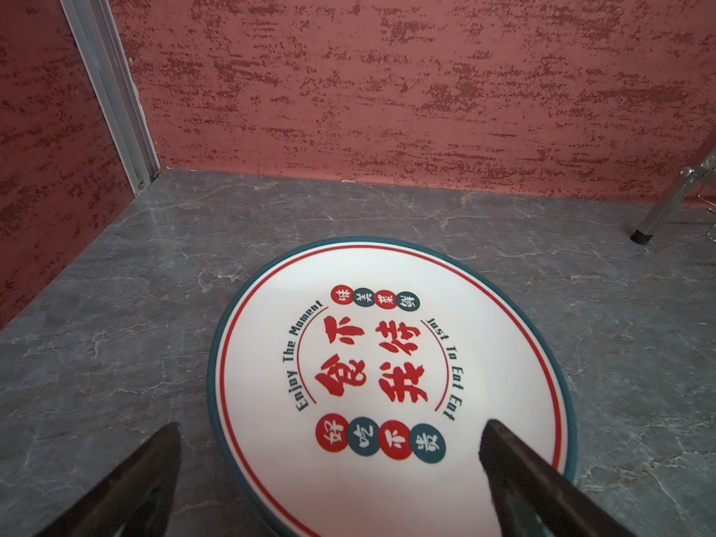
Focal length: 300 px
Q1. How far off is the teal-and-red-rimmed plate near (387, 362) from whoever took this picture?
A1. ~19.5 cm

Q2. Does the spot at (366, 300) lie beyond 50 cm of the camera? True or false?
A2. false

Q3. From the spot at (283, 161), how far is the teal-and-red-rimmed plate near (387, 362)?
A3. ~35.1 cm

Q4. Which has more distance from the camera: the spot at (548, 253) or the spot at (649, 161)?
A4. the spot at (649, 161)

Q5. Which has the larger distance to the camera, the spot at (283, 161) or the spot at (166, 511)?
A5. the spot at (283, 161)

